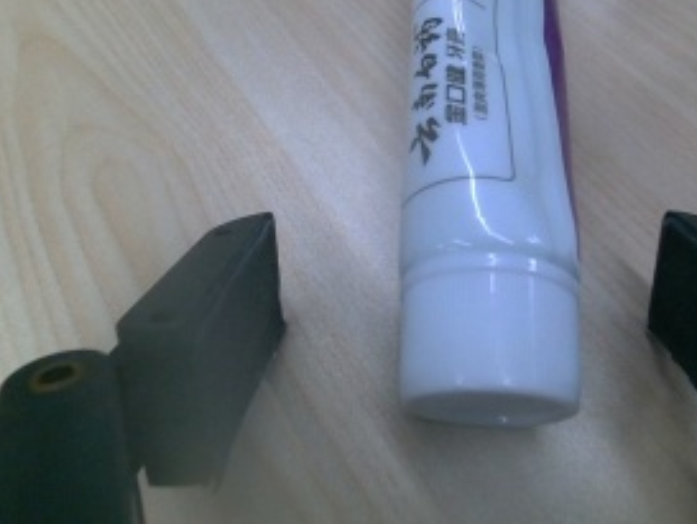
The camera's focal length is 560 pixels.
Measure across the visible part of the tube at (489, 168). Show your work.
Actual size: about 2.7 cm
Endpoints: (407, 168), (565, 168)
Size in pixels = 565 - 407 = 158 px
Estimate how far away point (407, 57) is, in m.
0.139
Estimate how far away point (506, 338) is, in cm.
7.7
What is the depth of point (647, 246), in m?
0.113
